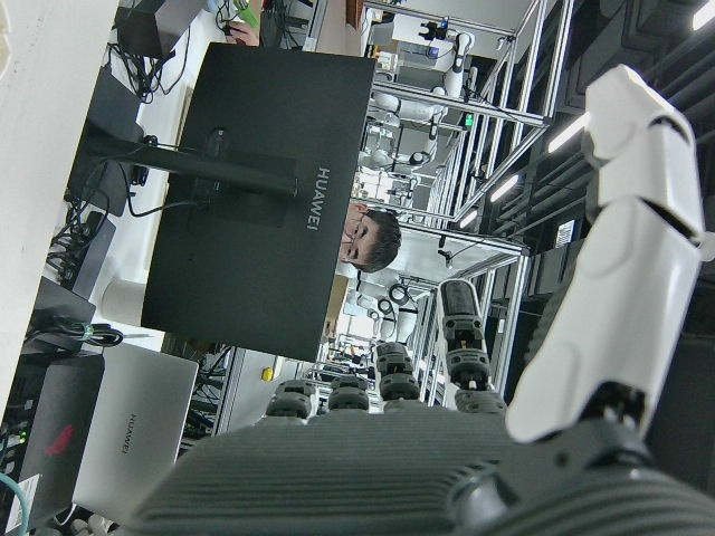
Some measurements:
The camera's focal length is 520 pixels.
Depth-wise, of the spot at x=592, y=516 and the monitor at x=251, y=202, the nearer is the spot at x=592, y=516.
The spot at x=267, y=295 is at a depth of 834 mm.
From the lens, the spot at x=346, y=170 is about 842 mm away.
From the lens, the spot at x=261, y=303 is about 834 mm away.
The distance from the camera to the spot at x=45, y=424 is 749 mm.
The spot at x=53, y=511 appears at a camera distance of 826 mm.
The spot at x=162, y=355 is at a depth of 910 mm.
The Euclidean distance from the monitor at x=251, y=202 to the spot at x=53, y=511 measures 590 mm.
